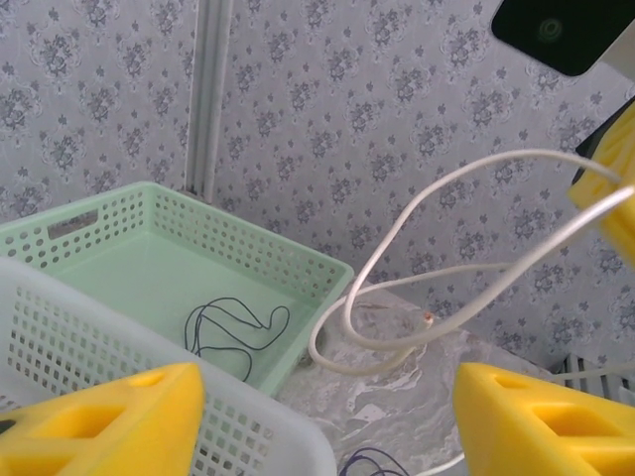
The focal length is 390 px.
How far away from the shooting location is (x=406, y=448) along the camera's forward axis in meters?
0.38

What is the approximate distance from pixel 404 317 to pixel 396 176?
22.2 centimetres

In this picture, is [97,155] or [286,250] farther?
[97,155]

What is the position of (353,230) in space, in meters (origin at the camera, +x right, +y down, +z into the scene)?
(0.055, -0.014, 0.688)

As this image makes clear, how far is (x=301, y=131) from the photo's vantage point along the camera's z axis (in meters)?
0.67

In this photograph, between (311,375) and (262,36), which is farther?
(262,36)

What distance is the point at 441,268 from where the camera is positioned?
24.92 inches

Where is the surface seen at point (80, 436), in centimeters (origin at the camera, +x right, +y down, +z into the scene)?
(-4.4, 3.6, 7.1)

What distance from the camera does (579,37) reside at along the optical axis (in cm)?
13.5

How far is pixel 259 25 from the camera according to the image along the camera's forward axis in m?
0.64

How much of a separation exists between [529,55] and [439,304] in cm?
55.2

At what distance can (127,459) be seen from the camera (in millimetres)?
61

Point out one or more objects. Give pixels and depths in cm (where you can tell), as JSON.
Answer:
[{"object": "black cable", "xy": [233, 326]}, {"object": "green basket", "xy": [247, 227], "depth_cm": 52.3}, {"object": "pale cable", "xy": [493, 156]}]

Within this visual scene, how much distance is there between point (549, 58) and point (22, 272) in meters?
0.38

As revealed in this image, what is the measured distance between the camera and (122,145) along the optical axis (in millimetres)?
629

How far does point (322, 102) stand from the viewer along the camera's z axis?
636mm

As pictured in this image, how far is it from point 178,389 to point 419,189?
0.57 m

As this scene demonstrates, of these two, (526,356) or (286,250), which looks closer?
(286,250)
